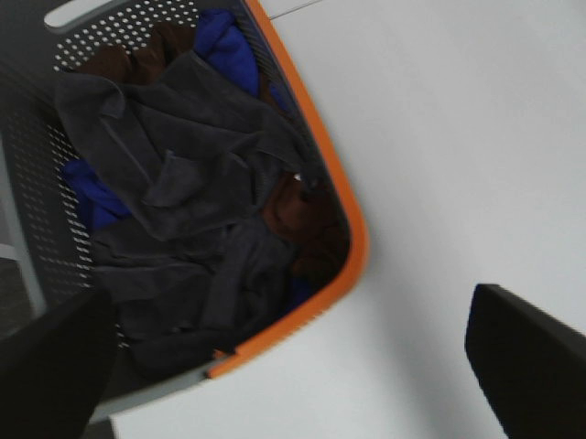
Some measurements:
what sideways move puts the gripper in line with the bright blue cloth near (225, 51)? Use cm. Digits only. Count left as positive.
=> +6.4
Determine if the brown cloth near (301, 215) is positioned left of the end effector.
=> Nope
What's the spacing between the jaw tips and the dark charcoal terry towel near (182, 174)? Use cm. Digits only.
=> 31.6
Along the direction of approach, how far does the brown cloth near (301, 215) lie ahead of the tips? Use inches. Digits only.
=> 10.5
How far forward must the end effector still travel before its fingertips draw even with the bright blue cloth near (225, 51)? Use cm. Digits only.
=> 40.7
